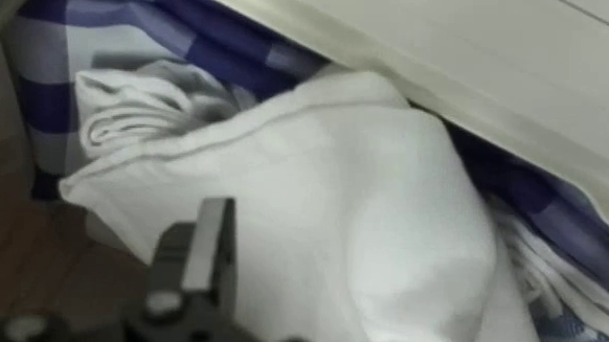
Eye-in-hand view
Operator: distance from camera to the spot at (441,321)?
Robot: ~20.6 centimetres
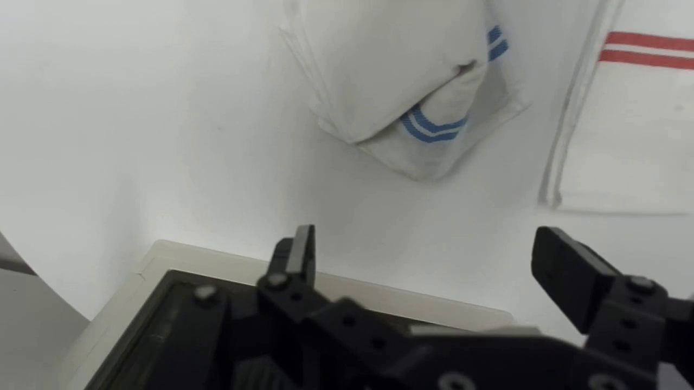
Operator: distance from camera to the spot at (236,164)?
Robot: ~44.9 centimetres
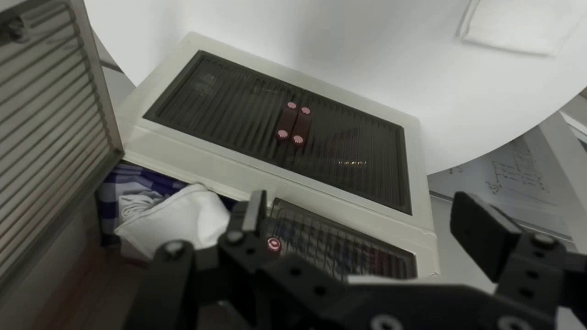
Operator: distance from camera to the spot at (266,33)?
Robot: ~59.7 centimetres
